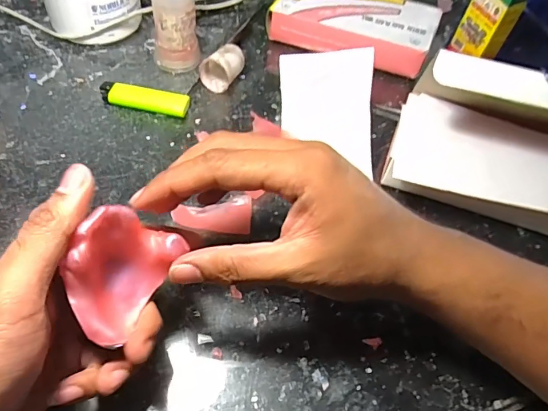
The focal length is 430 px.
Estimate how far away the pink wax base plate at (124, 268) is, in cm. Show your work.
Edge pixels: (177, 234), (99, 346)
Real size: about 6.5 cm
Apparent size = sqrt((177 - 99)^2 + (346 - 234)^2) = 136 px
Depth = focal length * real size / apparent size = 430 * 6.5 / 136 = 20.6 cm
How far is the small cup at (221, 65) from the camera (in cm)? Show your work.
Edge pixels: (237, 46), (205, 87)
Real size: about 4.7 cm
Apparent size = sqrt((237 - 205)^2 + (87 - 46)^2) = 52 px
Depth = focal length * real size / apparent size = 430 * 4.7 / 52 = 38.9 cm
